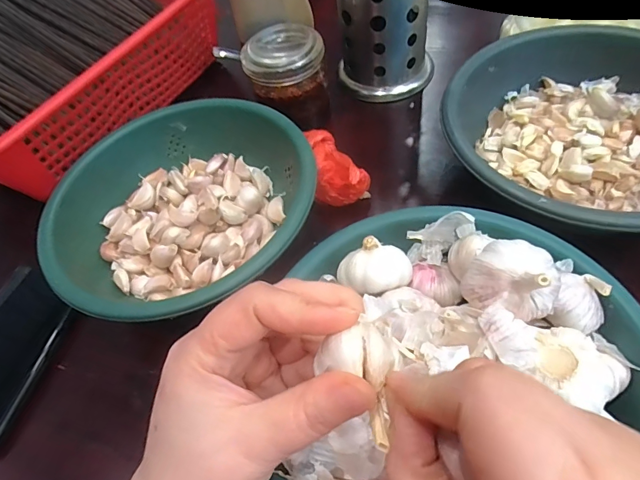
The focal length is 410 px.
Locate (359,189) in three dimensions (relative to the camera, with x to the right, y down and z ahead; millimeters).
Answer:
(36, -46, 369)

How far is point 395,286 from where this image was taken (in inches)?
10.47

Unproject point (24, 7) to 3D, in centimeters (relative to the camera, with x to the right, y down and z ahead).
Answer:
(-36.1, -28.3, 50.0)

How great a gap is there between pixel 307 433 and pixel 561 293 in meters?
0.171

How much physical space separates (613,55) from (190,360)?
0.465 meters

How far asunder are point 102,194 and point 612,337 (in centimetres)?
41.7

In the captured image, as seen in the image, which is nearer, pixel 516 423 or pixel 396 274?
pixel 516 423

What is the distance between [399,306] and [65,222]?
29.6 cm

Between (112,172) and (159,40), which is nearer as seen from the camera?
(112,172)

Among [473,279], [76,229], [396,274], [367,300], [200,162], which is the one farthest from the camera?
[200,162]

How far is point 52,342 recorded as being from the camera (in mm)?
351

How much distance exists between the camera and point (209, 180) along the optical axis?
40.0 centimetres

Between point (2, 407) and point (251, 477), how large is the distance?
283 mm

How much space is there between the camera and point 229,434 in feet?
0.508

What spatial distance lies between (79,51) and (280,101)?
0.935 ft

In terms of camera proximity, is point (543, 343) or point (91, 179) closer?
point (543, 343)

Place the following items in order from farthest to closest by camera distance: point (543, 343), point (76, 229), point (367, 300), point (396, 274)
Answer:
point (76, 229)
point (396, 274)
point (543, 343)
point (367, 300)

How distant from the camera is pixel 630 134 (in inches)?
13.97

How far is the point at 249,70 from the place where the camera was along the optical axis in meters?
0.418

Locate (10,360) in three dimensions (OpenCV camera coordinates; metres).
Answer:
(-0.255, 0.099, 0.338)

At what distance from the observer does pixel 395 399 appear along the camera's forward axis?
0.142 meters

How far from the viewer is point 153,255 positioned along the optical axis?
0.358 metres

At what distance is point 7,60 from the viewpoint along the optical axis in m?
0.470
